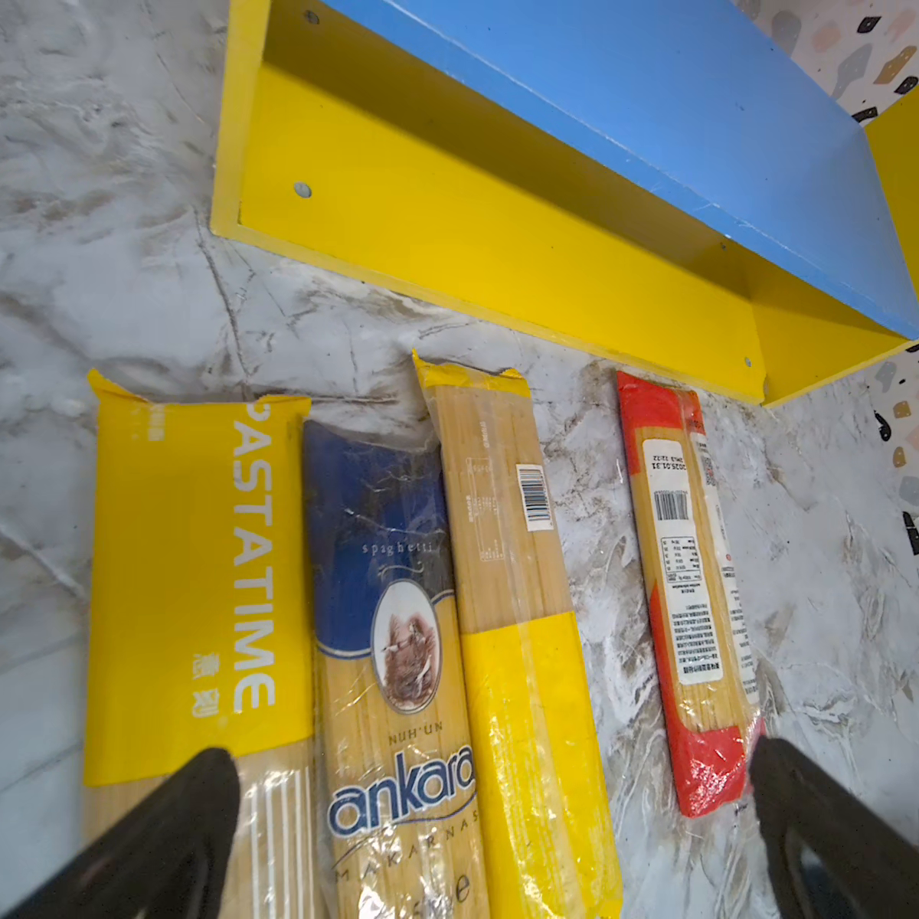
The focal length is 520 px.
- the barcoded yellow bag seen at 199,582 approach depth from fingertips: 11 cm
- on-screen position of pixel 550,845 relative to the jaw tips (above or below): below
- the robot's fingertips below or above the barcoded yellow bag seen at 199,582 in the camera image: below
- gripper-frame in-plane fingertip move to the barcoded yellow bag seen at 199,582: 12 cm to the left / 4 cm down
